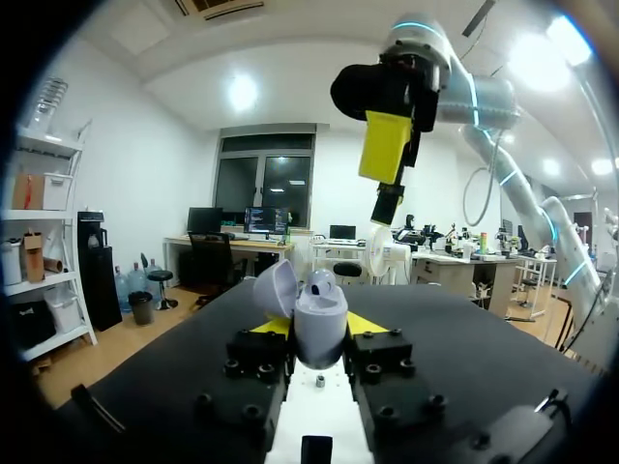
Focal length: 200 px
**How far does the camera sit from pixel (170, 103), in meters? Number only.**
1.687

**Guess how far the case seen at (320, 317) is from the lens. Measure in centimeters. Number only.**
8.4

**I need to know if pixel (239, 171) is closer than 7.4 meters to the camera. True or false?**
true

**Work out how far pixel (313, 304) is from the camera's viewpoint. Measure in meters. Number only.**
0.090

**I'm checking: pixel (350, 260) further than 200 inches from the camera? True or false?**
false

